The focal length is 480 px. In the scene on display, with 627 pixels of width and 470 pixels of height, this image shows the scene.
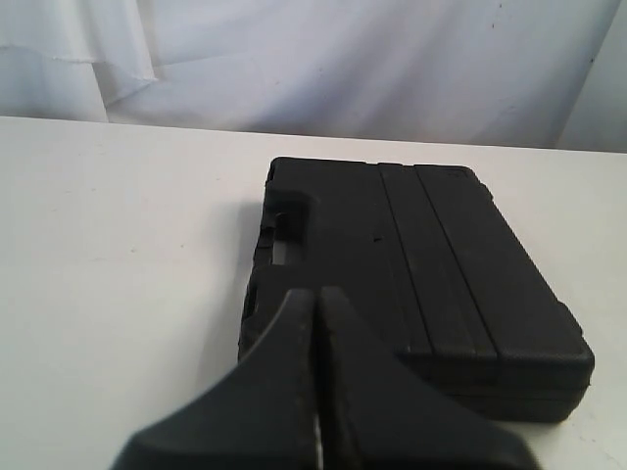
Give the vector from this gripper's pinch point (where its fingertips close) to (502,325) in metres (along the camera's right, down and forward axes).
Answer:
(0.116, 0.038, 0.181)

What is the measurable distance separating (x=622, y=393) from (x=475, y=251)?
136 millimetres

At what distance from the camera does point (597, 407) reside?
0.326 meters

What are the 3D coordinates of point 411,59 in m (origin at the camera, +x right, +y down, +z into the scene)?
(0.164, -0.252, 0.792)

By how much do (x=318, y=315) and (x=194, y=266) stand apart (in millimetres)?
346

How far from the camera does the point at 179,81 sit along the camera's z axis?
820mm

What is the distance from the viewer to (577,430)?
1.020ft

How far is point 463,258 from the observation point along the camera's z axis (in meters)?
0.360

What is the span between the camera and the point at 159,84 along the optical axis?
82.6cm

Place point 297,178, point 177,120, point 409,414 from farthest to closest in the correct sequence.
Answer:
point 177,120, point 297,178, point 409,414

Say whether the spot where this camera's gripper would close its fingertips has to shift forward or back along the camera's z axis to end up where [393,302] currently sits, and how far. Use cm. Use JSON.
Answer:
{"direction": "forward", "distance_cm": 19.4}

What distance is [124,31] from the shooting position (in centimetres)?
76.5

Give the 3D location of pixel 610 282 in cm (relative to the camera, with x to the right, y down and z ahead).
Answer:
(27.1, 6.3, 44.2)

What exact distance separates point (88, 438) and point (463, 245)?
286 mm

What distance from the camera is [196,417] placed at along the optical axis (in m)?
0.062

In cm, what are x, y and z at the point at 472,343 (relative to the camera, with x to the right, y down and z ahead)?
(9.5, 7.7, 28.7)

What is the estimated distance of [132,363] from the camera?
33.6cm

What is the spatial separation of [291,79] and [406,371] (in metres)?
0.762

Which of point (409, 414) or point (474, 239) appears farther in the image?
point (474, 239)

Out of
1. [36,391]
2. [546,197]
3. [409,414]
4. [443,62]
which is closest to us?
[409,414]

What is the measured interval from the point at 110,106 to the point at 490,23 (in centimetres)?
64.8

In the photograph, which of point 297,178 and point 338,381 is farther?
point 297,178

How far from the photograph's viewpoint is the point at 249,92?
2.667 feet

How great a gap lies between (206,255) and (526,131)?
660 millimetres

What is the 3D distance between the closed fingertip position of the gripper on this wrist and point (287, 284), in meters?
0.202

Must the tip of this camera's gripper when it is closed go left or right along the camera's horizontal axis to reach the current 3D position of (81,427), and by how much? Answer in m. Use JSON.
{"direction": "left", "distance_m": 0.141}

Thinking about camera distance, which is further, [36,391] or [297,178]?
[297,178]
